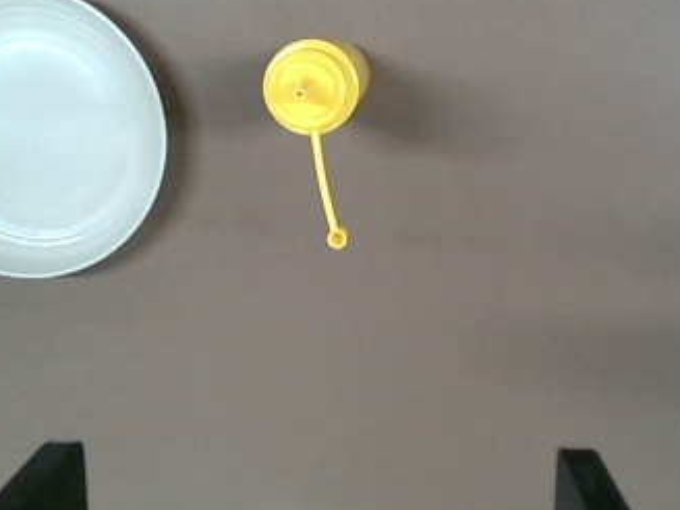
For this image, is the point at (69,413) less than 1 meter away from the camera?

Yep.

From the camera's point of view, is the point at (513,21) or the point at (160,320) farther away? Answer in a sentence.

Of the two, the point at (160,320) and the point at (513,21), the farther is the point at (160,320).

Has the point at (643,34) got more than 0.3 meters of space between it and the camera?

Yep.

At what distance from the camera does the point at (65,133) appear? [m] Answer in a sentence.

The camera sees the point at (65,133) at a depth of 0.550 meters.

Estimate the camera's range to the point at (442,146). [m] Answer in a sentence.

The depth at the point at (442,146) is 0.532 meters.

